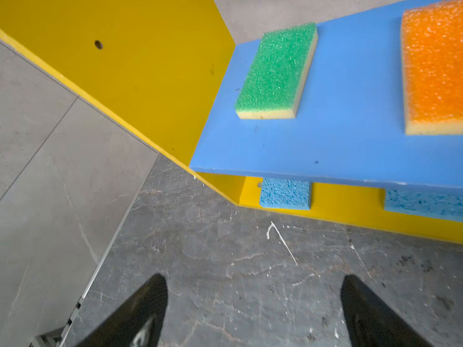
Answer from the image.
If one arm comes in from the left edge of the photo and another from the right, which arm is nearer to the blue board located at <345, 142>, left or right?
=> Right
Once the photo is flipped top to bottom, which side of the frame holds the blue board located at <345, 142>, right or left?
=> Right
In a photo editor, should I drag the light blue sponge located at <431, 205> right or left to bring it horizontally closer to the green sponge located at <270, 94>?
=> Left
If a plan requires the light blue sponge located at <431, 205> to be left of the gripper in the camera view, is that requirement met?
=> No
